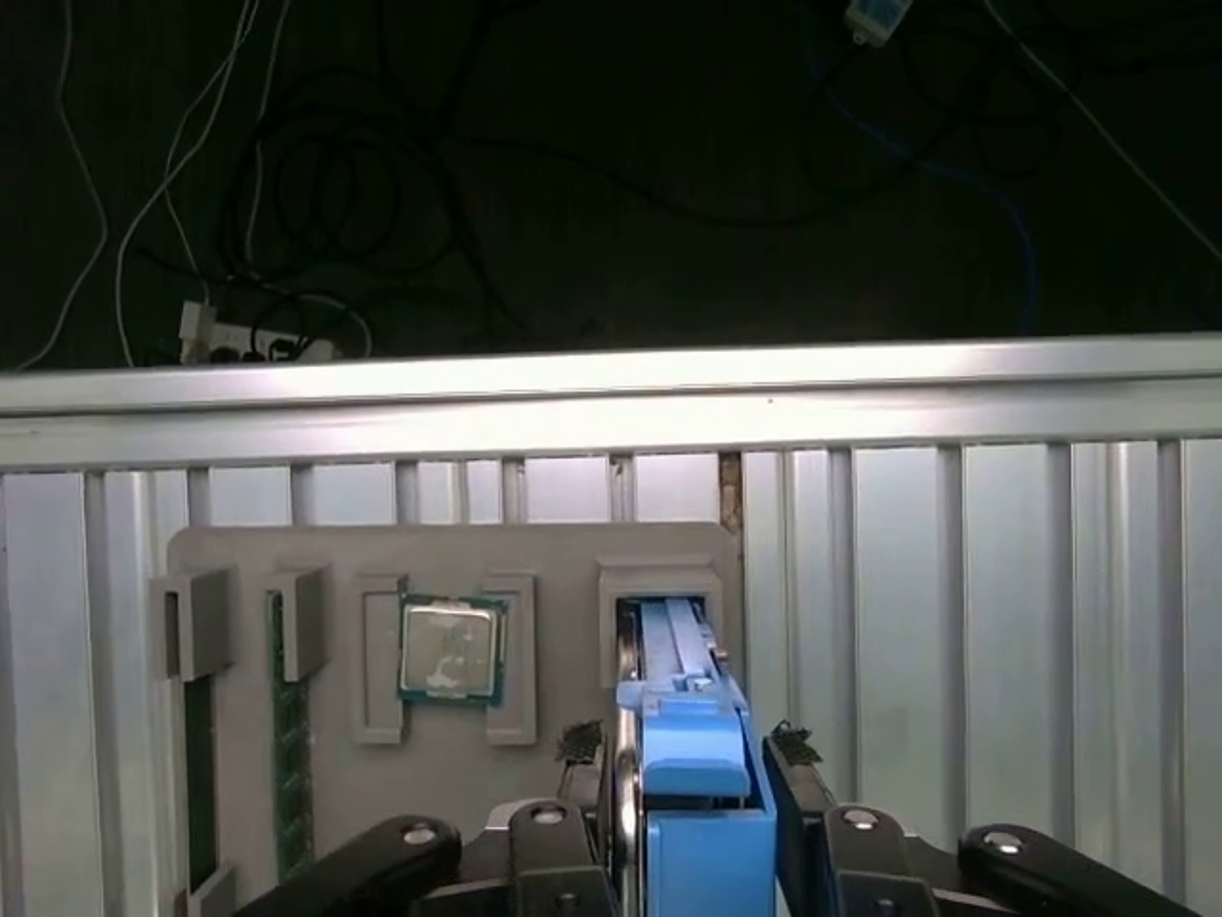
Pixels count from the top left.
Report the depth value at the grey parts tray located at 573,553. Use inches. 10.6in.
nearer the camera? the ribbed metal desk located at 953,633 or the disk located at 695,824 The disk.
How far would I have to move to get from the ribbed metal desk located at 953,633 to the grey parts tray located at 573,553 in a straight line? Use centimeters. 14.2cm.
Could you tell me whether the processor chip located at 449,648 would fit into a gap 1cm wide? No.
